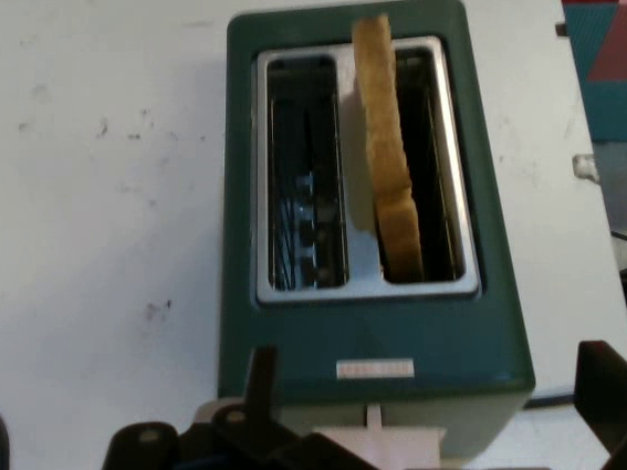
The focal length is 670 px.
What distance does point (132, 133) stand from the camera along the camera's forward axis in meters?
0.539

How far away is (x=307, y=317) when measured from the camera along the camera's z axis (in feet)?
0.910

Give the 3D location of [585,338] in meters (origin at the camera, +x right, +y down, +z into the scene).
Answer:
(0.174, 0.067, 0.434)

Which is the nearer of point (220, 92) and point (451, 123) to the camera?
point (451, 123)

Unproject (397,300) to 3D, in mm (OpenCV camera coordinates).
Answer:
(35, 27, 278)

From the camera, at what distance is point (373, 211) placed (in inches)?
11.78

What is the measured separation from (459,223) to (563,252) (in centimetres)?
20.1

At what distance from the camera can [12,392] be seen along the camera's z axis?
0.442 metres

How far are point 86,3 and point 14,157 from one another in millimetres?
171

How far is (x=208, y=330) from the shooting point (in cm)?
45.4

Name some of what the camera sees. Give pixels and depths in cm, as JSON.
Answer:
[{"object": "toaster", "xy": [238, 257], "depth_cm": 29.4}, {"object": "toast", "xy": [386, 146], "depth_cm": 26.1}, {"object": "pale lever knob", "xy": [390, 445], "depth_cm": 26.5}]

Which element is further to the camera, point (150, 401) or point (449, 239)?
point (150, 401)

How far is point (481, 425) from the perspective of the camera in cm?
30.6

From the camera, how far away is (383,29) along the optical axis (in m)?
0.290

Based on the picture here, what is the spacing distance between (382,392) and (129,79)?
403 millimetres

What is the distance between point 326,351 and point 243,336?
0.115 ft

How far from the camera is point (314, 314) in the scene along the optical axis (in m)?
0.278

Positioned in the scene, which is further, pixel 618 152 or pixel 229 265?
pixel 618 152
